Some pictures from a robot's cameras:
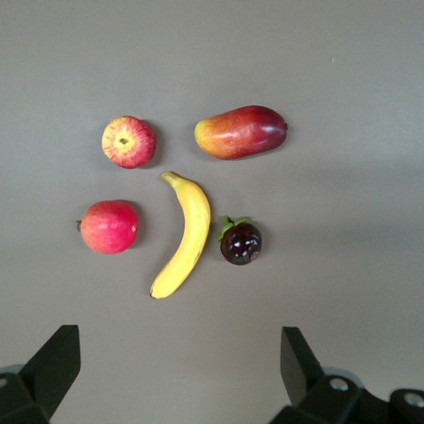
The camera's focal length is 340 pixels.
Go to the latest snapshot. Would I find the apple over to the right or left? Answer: left
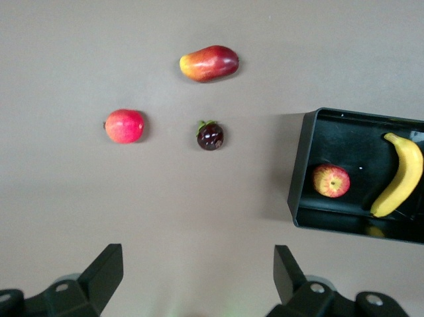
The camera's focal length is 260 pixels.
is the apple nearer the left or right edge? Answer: right
